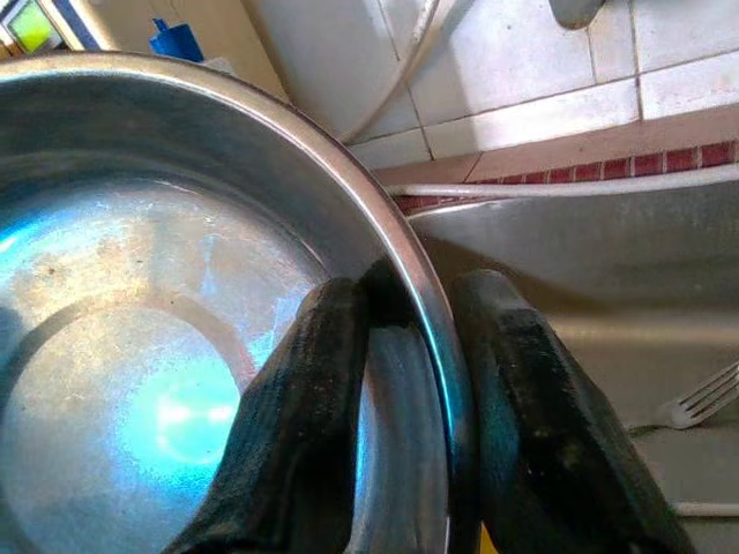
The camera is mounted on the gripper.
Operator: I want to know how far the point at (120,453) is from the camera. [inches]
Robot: Roughly 4.5 inches
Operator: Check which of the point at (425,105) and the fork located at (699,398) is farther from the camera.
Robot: The point at (425,105)
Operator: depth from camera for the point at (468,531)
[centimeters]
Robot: Roughly 7.1 centimeters
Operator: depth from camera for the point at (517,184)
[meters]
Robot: Roughly 0.371 meters
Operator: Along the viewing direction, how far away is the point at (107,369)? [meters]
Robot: Roughly 0.118 meters
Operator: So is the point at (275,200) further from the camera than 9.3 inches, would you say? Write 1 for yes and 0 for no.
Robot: 0
